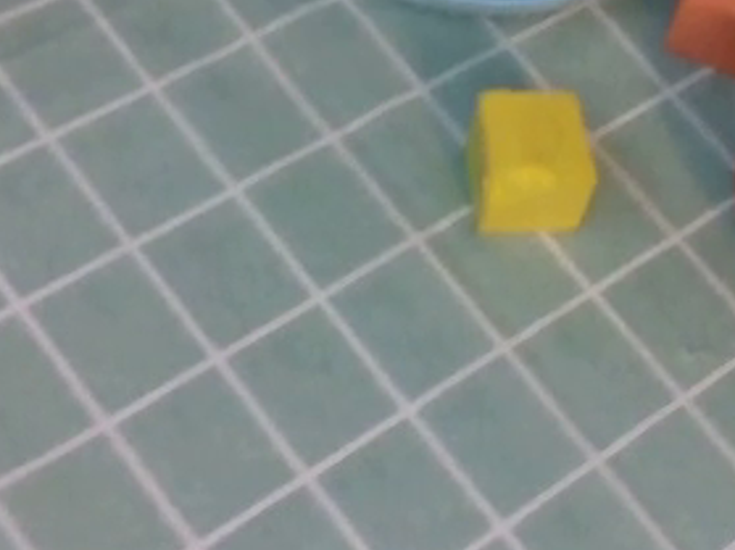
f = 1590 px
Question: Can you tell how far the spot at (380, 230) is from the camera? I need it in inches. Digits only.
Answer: 21.0

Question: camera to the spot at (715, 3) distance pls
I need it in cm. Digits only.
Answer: 55.6

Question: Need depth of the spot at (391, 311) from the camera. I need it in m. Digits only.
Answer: 0.519

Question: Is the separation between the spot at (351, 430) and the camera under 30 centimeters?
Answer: No

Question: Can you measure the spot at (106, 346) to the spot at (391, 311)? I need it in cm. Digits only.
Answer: 8.9

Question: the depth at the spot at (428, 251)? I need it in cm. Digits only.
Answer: 53.1

